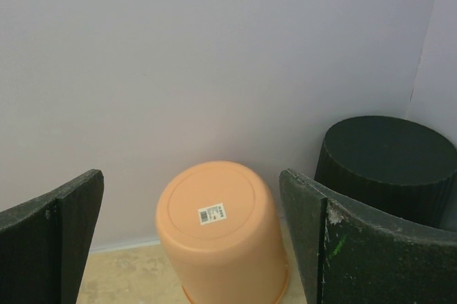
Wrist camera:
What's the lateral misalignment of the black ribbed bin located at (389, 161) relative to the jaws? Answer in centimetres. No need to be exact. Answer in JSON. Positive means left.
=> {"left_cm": -29}
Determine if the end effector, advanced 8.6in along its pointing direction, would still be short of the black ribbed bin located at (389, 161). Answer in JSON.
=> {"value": false}
